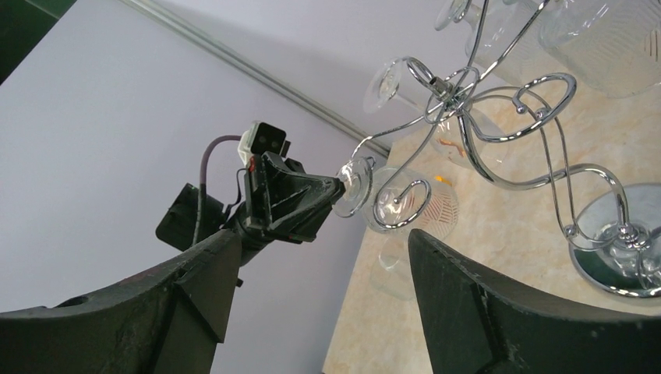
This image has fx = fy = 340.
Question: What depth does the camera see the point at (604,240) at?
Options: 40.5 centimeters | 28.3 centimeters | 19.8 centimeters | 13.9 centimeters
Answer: 40.5 centimeters

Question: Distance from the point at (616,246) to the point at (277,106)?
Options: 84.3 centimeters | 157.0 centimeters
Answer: 84.3 centimeters

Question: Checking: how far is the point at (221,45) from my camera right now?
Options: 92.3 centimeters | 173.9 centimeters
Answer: 92.3 centimeters

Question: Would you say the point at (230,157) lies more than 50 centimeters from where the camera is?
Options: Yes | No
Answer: Yes

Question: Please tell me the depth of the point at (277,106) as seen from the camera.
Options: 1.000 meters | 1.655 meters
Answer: 1.000 meters

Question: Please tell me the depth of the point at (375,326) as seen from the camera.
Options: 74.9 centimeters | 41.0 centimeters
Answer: 74.9 centimeters

